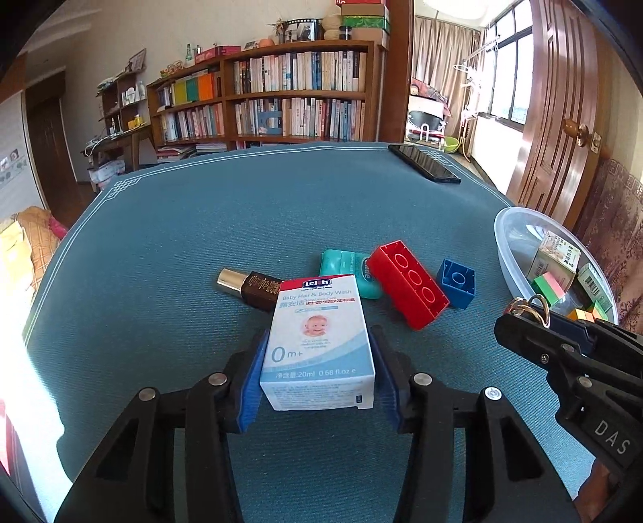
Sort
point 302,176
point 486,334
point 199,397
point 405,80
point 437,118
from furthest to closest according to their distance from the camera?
point 437,118 > point 405,80 > point 302,176 > point 486,334 > point 199,397

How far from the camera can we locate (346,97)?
92.8 cm

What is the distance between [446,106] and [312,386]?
5.03 meters

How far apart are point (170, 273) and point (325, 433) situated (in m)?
0.18

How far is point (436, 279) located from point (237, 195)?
25.3 cm

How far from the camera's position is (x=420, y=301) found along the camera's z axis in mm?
149

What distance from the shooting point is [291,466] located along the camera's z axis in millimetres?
101

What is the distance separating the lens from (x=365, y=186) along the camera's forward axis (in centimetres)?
32.4

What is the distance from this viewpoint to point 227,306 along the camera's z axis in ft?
0.57

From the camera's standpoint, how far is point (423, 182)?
1.149ft

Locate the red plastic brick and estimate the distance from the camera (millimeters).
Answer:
[408, 287], 155 millimeters

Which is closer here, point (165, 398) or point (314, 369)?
point (165, 398)

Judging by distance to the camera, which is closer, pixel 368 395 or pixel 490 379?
pixel 368 395

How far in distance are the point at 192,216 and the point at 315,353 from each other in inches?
9.59

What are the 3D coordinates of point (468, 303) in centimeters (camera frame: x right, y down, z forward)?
(12.0, 2.8, 16.8)

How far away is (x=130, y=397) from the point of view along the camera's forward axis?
0.11m

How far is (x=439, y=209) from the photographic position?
11.36 inches

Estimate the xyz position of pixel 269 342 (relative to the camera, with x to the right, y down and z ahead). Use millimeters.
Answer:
(-22, 33, 106)
